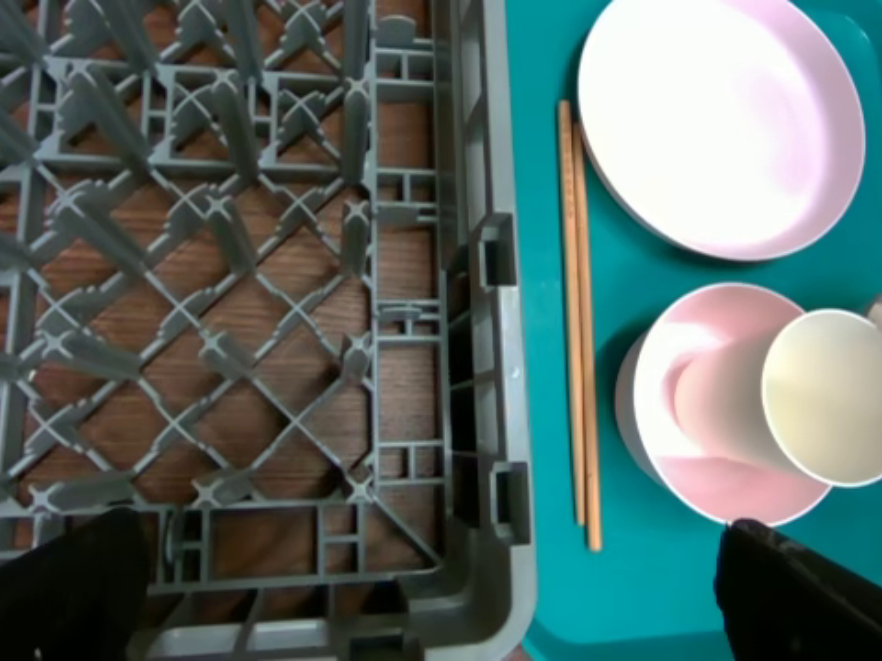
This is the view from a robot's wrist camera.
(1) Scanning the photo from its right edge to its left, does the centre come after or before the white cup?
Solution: After.
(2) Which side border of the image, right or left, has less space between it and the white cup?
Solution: Right.
